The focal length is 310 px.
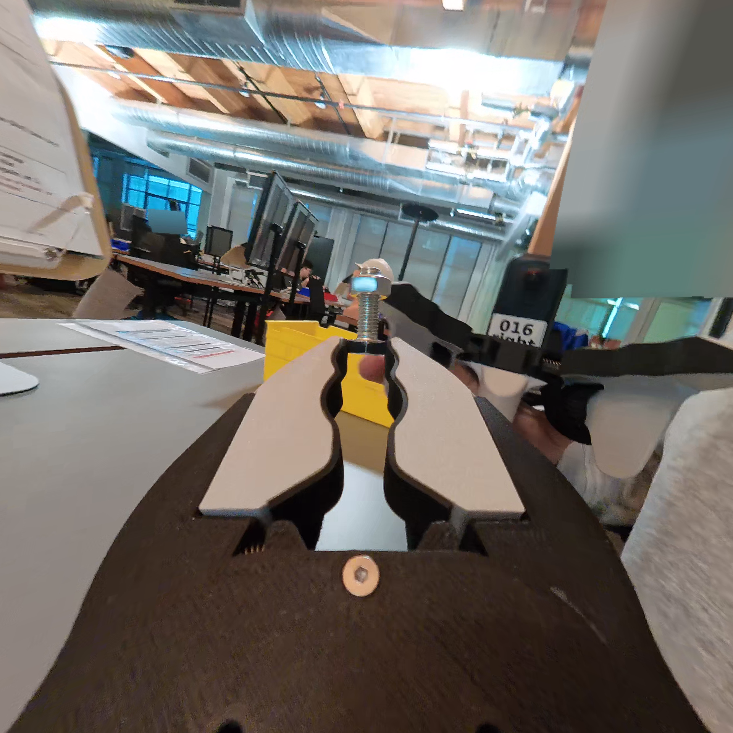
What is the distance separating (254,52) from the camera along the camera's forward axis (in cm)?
255.7

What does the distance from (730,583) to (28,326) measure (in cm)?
79.5

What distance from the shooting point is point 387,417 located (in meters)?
0.470

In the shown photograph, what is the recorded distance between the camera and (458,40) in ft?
6.702

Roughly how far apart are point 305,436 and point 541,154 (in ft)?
15.248

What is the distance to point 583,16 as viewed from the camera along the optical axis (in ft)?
7.462

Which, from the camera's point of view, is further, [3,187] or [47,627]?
[3,187]

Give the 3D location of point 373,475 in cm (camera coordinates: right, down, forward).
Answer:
(0.7, 12.0, 33.9)

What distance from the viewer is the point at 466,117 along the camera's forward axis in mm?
3743

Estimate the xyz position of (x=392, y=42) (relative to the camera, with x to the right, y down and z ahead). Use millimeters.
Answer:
(179, -2251, 2135)

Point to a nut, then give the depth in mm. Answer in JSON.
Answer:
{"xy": [370, 284], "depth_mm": 126}

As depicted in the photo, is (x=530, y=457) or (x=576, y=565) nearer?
(x=576, y=565)

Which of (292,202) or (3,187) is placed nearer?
(3,187)

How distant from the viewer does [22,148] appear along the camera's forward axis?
11.05 inches

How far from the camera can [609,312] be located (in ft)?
16.086

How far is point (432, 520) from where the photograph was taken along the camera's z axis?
6.8 centimetres

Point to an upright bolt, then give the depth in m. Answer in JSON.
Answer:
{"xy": [367, 317], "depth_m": 0.131}

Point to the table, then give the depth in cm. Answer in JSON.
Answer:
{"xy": [99, 416], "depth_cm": 30.3}

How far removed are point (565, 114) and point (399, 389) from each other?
3.765 meters

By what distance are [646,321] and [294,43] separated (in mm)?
4186
